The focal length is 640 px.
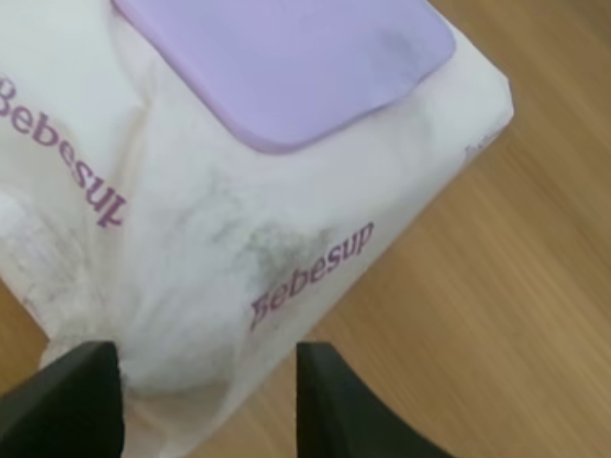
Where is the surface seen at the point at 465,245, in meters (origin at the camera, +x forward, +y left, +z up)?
(0.283, -0.070, -0.007)

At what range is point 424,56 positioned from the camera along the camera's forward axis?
191mm

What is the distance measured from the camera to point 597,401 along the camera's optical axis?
0.277m

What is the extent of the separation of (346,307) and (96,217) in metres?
0.125

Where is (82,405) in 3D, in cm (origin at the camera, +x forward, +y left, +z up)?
(10.2, 3.6, -2.8)

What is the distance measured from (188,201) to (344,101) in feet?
0.181

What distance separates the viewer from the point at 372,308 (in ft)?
0.777

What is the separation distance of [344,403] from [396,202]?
0.083m

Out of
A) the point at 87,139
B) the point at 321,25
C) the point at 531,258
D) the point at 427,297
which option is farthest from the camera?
the point at 531,258

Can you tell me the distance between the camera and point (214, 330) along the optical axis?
12.7 cm

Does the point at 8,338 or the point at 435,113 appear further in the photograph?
the point at 435,113

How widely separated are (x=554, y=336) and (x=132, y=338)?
0.219m

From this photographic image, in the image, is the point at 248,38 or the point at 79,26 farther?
the point at 248,38

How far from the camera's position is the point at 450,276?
0.881 feet

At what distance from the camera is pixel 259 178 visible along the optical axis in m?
0.137

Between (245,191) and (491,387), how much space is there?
158 mm

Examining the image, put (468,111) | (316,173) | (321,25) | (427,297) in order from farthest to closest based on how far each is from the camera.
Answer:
(427,297), (468,111), (321,25), (316,173)

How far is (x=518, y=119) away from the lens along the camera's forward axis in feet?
1.201

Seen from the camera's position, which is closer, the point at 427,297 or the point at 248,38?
the point at 248,38

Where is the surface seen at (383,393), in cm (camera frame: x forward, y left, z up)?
(22.0, -2.6, -5.6)

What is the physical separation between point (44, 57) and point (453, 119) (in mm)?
119

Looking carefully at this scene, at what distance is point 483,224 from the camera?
11.74 inches

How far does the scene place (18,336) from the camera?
6.54 inches
